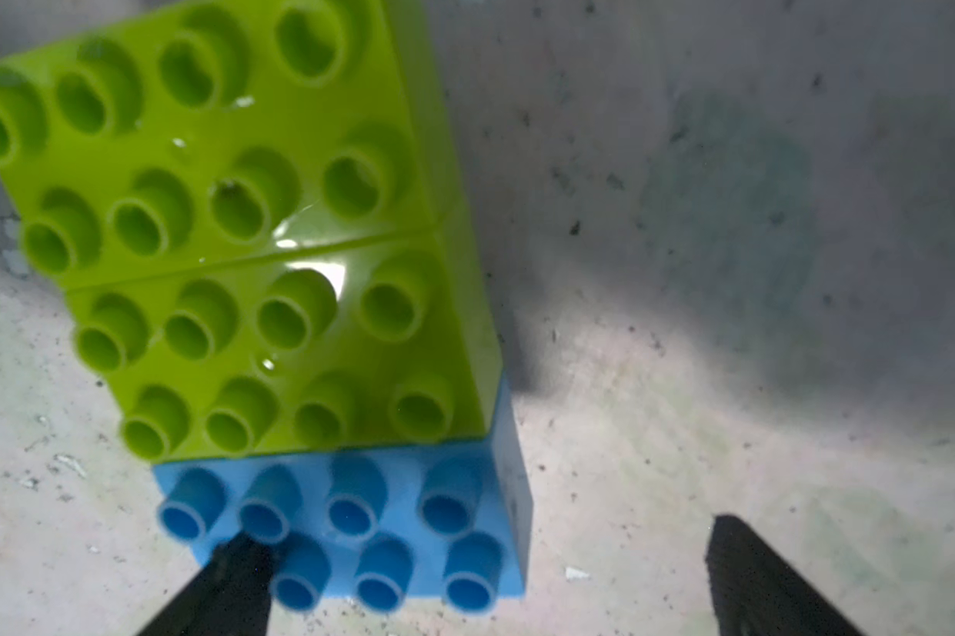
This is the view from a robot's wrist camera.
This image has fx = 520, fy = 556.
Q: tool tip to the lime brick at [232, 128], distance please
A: Something like 0.078 m.
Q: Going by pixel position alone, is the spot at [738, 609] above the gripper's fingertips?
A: No.
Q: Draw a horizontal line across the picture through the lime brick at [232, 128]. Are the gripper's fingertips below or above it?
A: The gripper's fingertips appear below the lime brick at [232, 128] in the picture.
